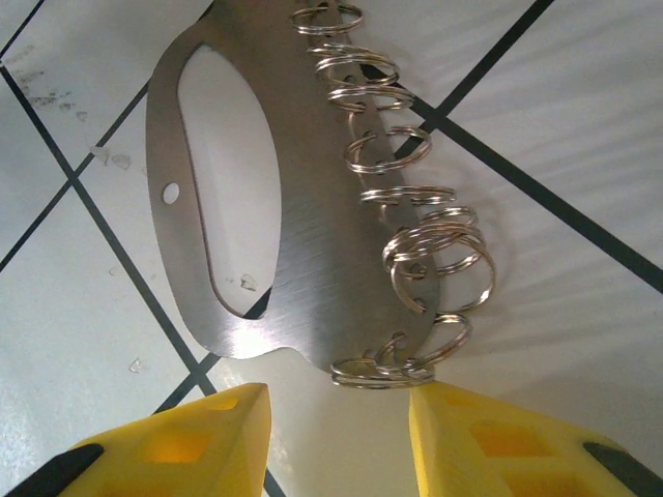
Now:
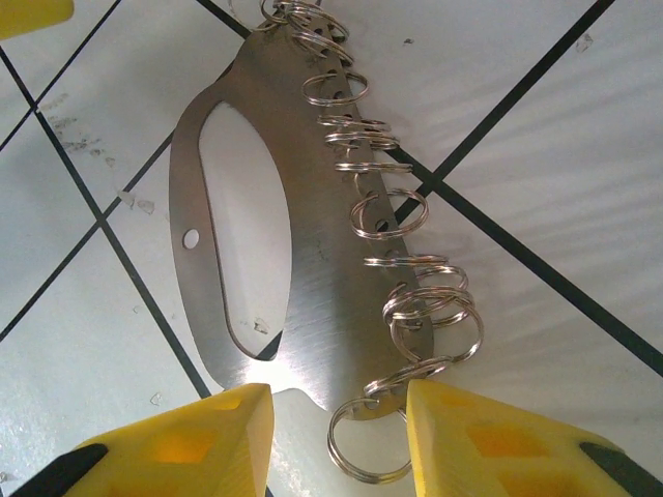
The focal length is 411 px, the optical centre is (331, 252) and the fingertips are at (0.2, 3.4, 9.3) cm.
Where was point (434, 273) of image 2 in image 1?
[439, 217]
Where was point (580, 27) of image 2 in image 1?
out of view
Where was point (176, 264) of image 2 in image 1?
[155, 221]
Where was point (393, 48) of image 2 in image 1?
out of view
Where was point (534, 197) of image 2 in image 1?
[547, 128]
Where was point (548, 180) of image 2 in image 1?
[563, 110]
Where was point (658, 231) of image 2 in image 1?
out of view
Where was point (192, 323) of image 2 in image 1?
[173, 283]
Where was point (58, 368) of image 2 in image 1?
[29, 337]
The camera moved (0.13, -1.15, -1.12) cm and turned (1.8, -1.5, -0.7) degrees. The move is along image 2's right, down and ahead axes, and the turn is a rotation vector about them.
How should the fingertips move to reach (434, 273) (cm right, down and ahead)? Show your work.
Same point in image 1: (439, 217)
Lens distortion: small
Without the rotation = (439, 217) rotated by (-1.8, 1.5, 0.7) degrees = (451, 231)
Disparity in y = 231 - 273 = -42 px
Pixels from centre = 231 - 252 = -21 px
Depth = (focal length * move down - pixels from centre * move ahead) / disparity = (411 * (-1.15) - (-21) * (-1.12)) / (-42) = (-472.65 - 23.52) / (-42) = -496.17 / (-42) = 11.8 cm
Right of the camera = (x - centre x) * depth / focal length = (434 - 331) * 11.8 / 411 = 3.0 cm
Down from the camera = (y - centre y) * depth / focal length = (273 - 252) * 11.8 / 411 = 0.6 cm
Offset = (right, down, depth) - fingertips = (3.0, 0.6, 11.8) - (0.2, 3.4, 9.3) = (2.8, -2.8, 2.5) cm
Between the fingers? no
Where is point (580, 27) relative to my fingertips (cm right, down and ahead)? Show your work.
Same point in image 1: out of view, so can't triangulate
Estimated depth: about 11.6 cm
Right of the camera: about 7.1 cm
Down from the camera: about -6.5 cm
Offset = (right, down, depth) - fingertips = (7.1, -6.5, 11.6) - (0.2, 3.4, 9.3) = (6.9, -9.9, 2.3) cm
Between the fingers? no
